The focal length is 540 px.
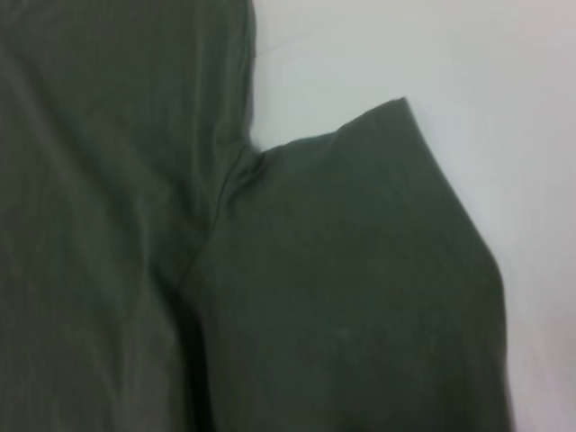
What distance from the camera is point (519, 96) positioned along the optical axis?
24.5cm

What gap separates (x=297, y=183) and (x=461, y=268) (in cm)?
8.9

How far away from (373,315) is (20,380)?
0.183m

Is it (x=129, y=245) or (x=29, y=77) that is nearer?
(x=129, y=245)

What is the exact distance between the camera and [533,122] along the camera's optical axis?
0.781 ft

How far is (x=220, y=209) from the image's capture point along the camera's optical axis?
0.890 feet

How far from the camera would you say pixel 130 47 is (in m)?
0.361

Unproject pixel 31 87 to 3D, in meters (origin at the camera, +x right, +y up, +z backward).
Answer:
(-0.184, 0.092, -0.388)

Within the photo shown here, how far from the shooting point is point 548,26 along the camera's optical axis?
253 mm

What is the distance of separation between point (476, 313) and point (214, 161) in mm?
148

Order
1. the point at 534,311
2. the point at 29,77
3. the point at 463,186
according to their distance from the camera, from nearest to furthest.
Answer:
the point at 534,311
the point at 463,186
the point at 29,77

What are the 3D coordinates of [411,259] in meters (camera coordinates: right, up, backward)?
(0.051, -0.018, -0.236)

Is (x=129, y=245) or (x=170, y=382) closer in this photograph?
(x=170, y=382)

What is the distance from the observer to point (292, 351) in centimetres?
23.6

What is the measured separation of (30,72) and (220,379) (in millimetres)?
281

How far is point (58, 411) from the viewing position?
267mm

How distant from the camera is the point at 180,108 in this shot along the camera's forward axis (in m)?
0.317

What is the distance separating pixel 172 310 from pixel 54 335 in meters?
0.073

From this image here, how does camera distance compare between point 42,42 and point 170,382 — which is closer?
point 170,382

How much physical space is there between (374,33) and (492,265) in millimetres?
141

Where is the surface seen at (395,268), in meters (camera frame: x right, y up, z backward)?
(0.044, -0.022, -0.237)

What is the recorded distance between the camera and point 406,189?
249mm

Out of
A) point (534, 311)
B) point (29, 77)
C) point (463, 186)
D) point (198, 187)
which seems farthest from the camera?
point (29, 77)
